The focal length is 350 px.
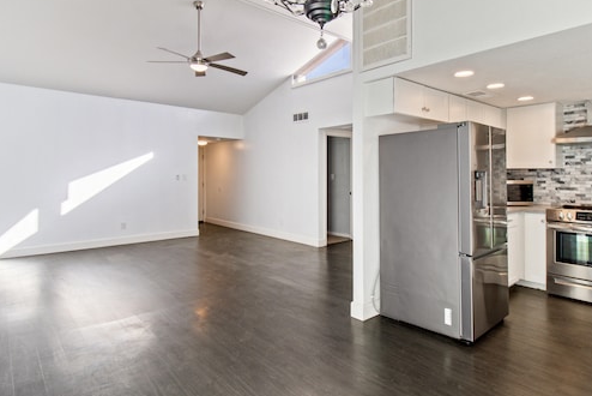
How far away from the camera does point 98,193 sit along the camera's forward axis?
690 centimetres

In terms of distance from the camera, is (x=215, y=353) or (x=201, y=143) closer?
(x=215, y=353)

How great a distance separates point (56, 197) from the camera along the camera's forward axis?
652cm

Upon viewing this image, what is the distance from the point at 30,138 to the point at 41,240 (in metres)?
1.76

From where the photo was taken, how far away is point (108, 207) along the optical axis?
23.0 ft

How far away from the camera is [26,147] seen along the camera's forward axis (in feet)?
20.4

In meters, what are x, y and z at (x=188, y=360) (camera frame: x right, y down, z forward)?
(-0.78, 1.20, 2.72)

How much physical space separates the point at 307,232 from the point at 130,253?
3174mm

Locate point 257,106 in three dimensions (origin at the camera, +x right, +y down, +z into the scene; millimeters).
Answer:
(-892, -2176, 8197)

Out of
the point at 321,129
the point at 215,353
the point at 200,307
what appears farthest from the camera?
the point at 321,129

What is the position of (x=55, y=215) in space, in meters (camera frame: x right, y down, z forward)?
(-4.21, 0.29, 6.53)

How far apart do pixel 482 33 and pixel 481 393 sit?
2328 mm

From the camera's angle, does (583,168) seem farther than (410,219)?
Yes

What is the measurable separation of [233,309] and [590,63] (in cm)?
381

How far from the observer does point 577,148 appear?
3930 millimetres

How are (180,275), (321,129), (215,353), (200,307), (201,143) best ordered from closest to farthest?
(215,353) < (200,307) < (180,275) < (321,129) < (201,143)

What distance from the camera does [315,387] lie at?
230 cm

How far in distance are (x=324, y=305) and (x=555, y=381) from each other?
204 cm

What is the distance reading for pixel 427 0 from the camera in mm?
2535

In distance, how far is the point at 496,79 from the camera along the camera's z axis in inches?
115

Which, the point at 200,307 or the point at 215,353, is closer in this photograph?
the point at 215,353

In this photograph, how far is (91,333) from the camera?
3255mm

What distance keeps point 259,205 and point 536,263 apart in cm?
569
